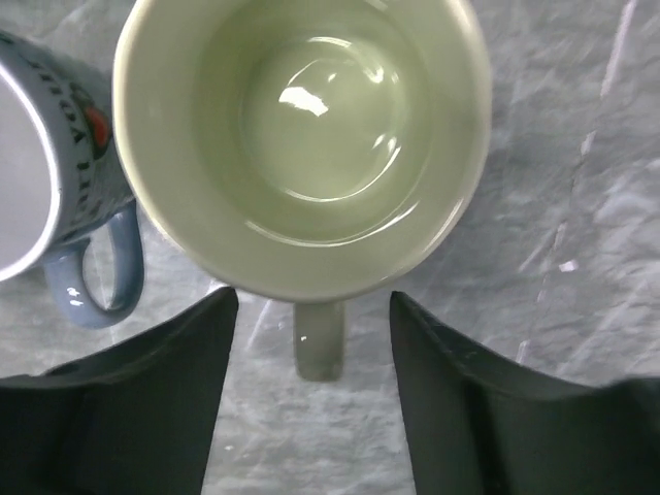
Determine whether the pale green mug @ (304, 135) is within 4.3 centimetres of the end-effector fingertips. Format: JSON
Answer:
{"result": false}
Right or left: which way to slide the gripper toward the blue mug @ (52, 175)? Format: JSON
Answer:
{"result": "left"}
